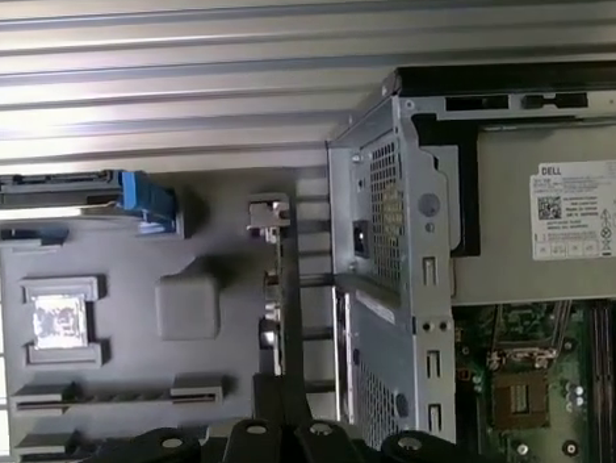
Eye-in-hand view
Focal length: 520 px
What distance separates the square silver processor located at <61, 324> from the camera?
36.0 cm
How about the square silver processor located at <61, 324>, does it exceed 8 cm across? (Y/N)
N
